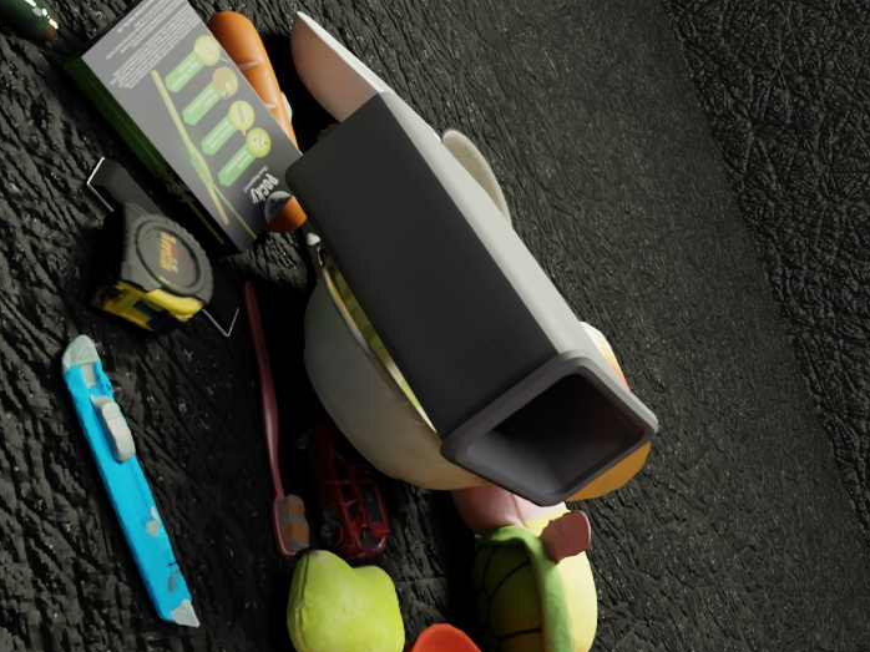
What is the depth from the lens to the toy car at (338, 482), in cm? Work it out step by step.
Edges: (327, 422), (364, 560)
Actual span across the line of sight ≈ 9.0 cm
Apparent span = √((364 - 327)² + (560 - 422)²) = 143 px
Focal length ≈ 1140 px
Depth = focal length · actual span / apparent span = 1140 · 9.0 / 143 = 71.7 cm
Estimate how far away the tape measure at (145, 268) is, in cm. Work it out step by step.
Edges: (101, 248), (211, 298)
Actual span across the line of sight ≈ 6.6 cm
Apparent span = √((211 - 101)² + (298 - 248)²) = 121 px
Depth = focal length · actual span / apparent span = 1140 · 6.6 / 121 = 62.2 cm
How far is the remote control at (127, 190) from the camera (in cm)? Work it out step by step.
Edges: (94, 167), (237, 320)
Actual span across the line of sight ≈ 12.3 cm
Apparent span = √((237 - 94)² + (320 - 167)²) = 209 px
Depth = focal length · actual span / apparent span = 1140 · 12.3 / 209 = 67.1 cm
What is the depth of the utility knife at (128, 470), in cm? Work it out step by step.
Edges: (71, 341), (183, 626)
Actual span across the line of sight ≈ 15.2 cm
Apparent span = √((183 - 71)² + (626 - 341)²) = 306 px
Depth = focal length · actual span / apparent span = 1140 · 15.2 / 306 = 56.6 cm
